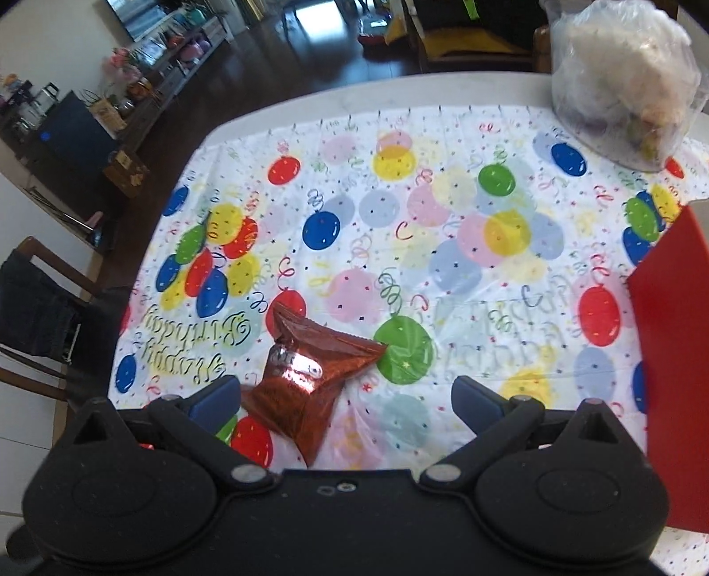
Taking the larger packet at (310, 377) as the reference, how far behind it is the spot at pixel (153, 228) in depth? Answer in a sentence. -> With the larger packet at (310, 377) set to zero depth, the spot at pixel (153, 228) sits at 135.0 cm.
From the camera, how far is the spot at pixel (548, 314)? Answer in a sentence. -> Seen from the camera, the spot at pixel (548, 314) lies at a depth of 22.4 cm.
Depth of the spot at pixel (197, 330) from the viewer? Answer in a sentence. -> The distance from the camera to the spot at pixel (197, 330) is 29.8 cm.
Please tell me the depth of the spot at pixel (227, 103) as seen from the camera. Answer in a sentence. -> From where the picture was taken, the spot at pixel (227, 103) is about 200.0 cm away.
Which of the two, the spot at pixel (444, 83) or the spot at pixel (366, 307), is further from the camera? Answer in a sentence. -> Seen from the camera, of the spot at pixel (444, 83) and the spot at pixel (366, 307) the further one is the spot at pixel (444, 83).
